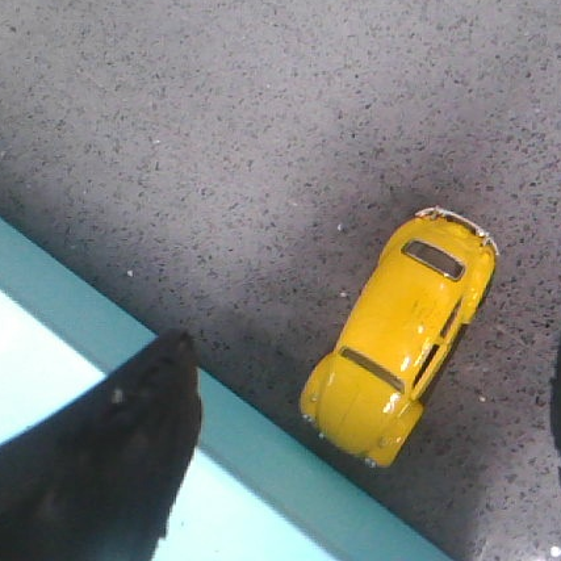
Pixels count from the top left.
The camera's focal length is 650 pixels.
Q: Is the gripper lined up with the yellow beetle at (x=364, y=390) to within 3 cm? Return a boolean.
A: False
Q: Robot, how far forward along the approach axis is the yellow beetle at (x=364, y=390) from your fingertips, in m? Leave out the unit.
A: 0.117
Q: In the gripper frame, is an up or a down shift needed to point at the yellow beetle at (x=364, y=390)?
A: down
